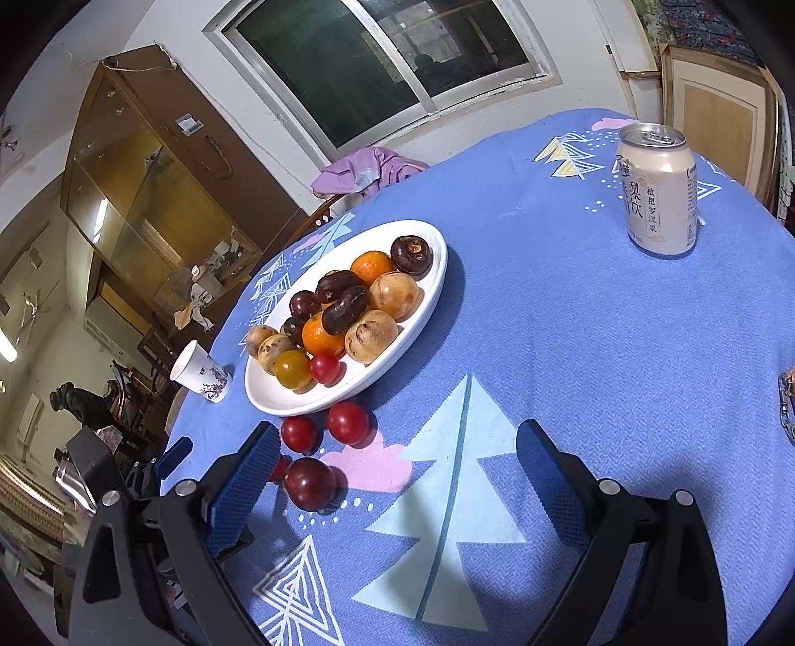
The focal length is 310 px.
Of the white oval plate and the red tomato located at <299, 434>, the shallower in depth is the red tomato.
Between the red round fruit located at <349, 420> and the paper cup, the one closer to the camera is the red round fruit.
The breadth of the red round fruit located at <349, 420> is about 0.032 metres.
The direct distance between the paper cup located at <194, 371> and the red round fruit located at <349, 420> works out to 0.303 metres.
